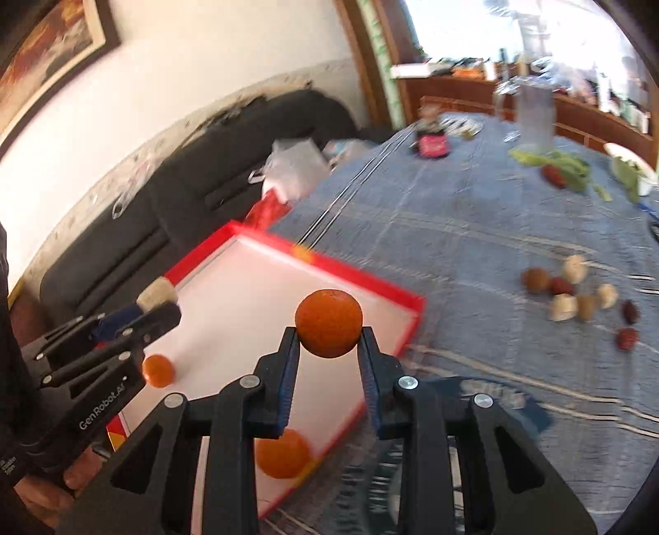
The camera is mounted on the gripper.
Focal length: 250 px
1. How far is the surface at (350, 117) to the surface at (333, 205)? [m]
1.124
2. How long would a straight line from the surface at (531, 344) to the surface at (361, 106) be? [m]
1.671
3. Please tell me whether the surface at (333, 205) or the surface at (318, 249) is farther from the camera.
surface at (333, 205)
4. How much farther off is the surface at (350, 117) than the surface at (130, 417)? [m]
1.011
5. At what distance from the camera does the surface at (531, 344) appear? [m]
0.140
6. Depth estimate for the surface at (361, 106), please. [m]
1.377
7. distance camera the surface at (309, 72)
[m]
1.124
8. Measure the surface at (130, 417) to the surface at (309, 72), straight line. [m]
1.614
